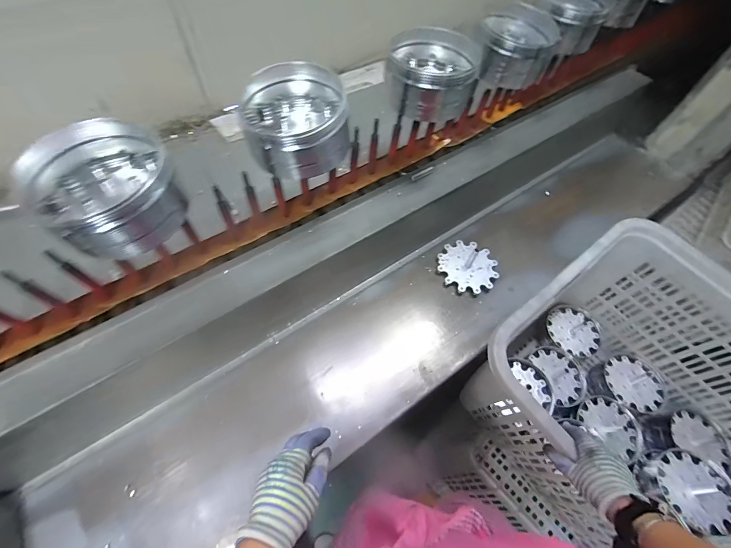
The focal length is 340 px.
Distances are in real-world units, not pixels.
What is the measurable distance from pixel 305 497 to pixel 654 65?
189.3cm

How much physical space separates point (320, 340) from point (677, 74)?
1.730 m

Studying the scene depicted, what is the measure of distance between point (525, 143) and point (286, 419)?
93.4cm

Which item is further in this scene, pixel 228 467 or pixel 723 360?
pixel 723 360

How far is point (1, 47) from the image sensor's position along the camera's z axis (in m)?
0.578

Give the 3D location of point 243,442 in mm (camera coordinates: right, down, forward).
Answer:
(-237, 329, 657)

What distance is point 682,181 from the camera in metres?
1.278

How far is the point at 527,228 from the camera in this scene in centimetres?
98.9

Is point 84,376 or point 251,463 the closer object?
point 84,376

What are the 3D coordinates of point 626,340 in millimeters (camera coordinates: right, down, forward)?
(831, 210, 1072)

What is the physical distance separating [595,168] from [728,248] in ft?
1.620

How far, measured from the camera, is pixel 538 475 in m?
0.785

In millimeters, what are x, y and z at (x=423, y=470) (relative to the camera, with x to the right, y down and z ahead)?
(212, 721, 1237)

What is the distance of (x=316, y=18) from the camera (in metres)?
0.801

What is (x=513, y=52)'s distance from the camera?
0.658 meters

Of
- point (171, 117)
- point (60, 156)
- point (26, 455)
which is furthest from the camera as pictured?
point (171, 117)

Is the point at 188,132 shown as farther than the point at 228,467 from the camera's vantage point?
Yes

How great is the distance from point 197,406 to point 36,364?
0.845 ft

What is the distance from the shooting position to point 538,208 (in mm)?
1030

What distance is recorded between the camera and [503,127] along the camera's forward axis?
0.941m

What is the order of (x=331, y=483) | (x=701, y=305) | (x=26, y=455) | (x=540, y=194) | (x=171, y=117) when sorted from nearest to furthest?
(x=26, y=455) → (x=171, y=117) → (x=701, y=305) → (x=540, y=194) → (x=331, y=483)

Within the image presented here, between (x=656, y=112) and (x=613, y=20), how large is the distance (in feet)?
2.613

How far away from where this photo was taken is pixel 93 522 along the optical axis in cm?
55.9
